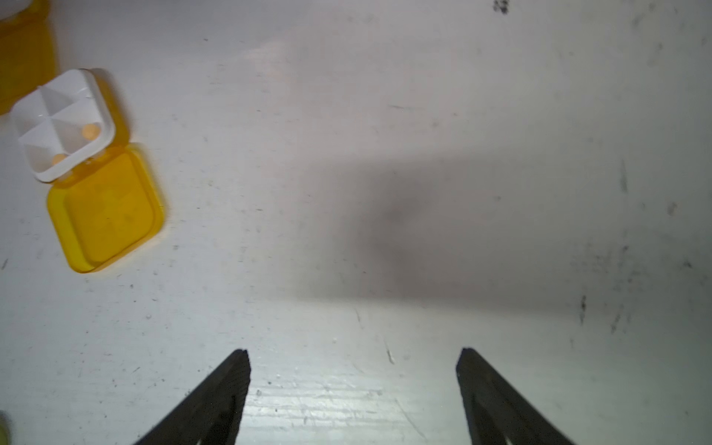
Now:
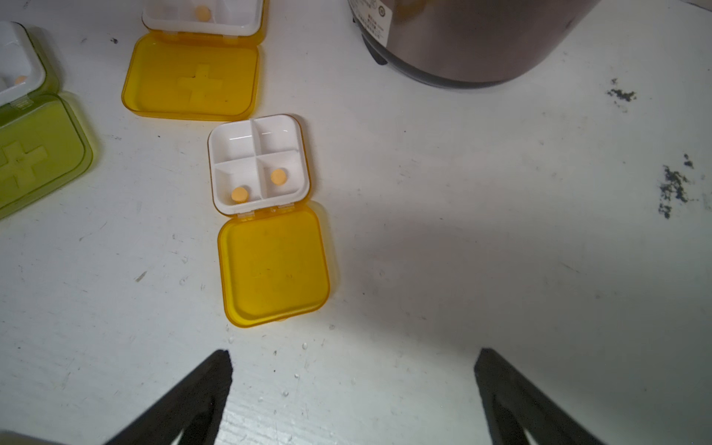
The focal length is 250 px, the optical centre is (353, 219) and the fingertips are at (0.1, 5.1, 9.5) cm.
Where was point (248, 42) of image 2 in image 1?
[30, 18]
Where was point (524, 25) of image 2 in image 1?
out of view
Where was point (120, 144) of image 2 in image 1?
out of view
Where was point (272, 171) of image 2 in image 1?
[83, 128]
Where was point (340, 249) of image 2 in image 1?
[168, 176]
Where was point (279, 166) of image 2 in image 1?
[89, 122]
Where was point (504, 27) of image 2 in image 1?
out of view
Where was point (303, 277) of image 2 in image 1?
[138, 213]
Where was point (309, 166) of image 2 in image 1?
[115, 110]
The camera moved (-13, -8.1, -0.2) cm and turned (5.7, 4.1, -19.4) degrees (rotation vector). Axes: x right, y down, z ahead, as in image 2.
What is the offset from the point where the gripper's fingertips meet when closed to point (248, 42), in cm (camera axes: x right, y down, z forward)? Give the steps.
Match in image 1: (30, 18)
Lens distortion: small
Without the rotation = (30, 18) rotated by (-5.7, -4.1, 19.4) degrees = (96, -53)
Shift in x = 96 - 248 = -152 px
Pixels from centre = 96 - 353 = -257 px
Depth = (focal length * move right - pixels from centre * move ahead) / shift = (250 * (-13) - (-257) * (-0.2)) / (-152) = (-3250 - 51.4) / (-152) = -3301.4 / (-152) = 21.7 cm
Right of the camera: about -9.2 cm
Down from the camera: about -14.4 cm
From the fingertips = (right, down, depth) - fingertips = (-9.2, -14.4, 21.7) - (0.1, 5.1, 9.5) = (-9.3, -19.5, 12.2) cm
Is that point where the fingertips would close? no
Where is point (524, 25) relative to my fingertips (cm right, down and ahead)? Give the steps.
Match in image 1: out of view, so can't triangulate
Estimated depth: about 14.4 cm
Right of the camera: about 9.9 cm
Down from the camera: about -10.5 cm
From the fingertips = (right, down, depth) - fingertips = (9.9, -10.5, 14.4) - (0.1, 5.1, 9.5) = (9.8, -15.6, 4.9) cm
Is that point where the fingertips would close? no
